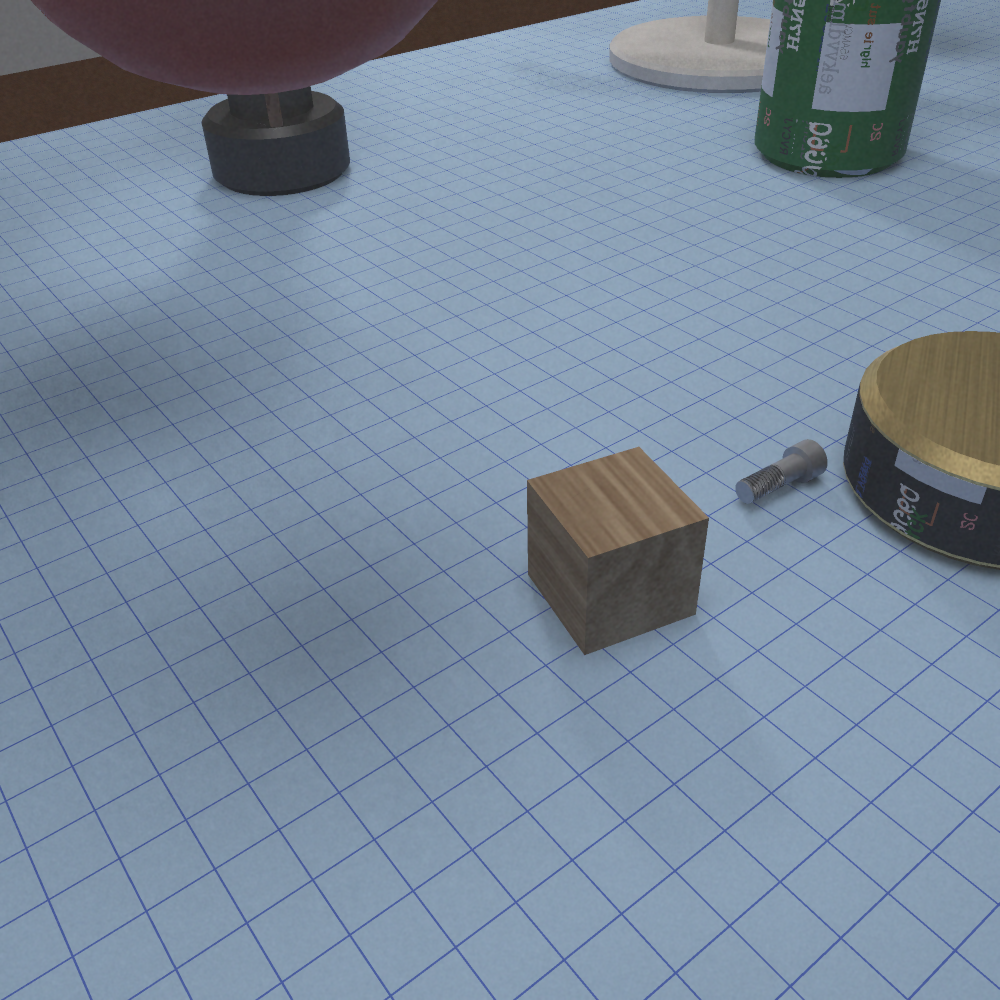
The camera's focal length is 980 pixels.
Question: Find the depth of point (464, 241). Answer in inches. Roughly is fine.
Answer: 18

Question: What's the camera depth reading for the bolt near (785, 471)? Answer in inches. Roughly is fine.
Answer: 12

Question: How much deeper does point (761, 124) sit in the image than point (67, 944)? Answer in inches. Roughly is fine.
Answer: 13

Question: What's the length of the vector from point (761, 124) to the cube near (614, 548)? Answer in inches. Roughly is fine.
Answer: 15

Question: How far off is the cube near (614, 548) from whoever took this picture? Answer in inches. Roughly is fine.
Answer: 9

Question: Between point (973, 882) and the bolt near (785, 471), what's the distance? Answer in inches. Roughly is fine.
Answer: 5

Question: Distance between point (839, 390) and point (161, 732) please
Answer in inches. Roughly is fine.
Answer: 10

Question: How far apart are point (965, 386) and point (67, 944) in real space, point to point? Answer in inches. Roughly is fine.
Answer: 11

